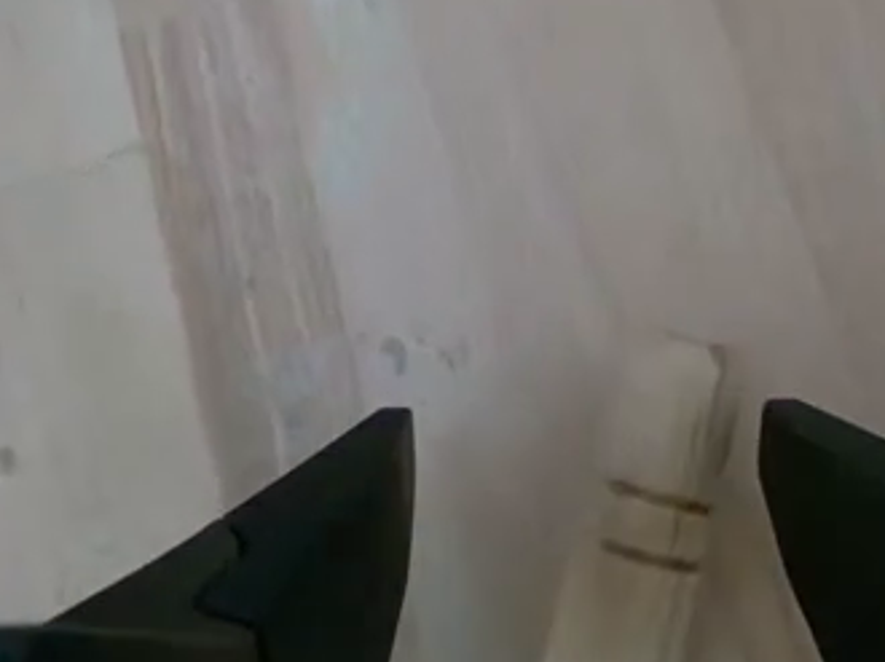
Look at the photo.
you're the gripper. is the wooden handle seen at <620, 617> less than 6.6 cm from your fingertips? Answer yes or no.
Yes
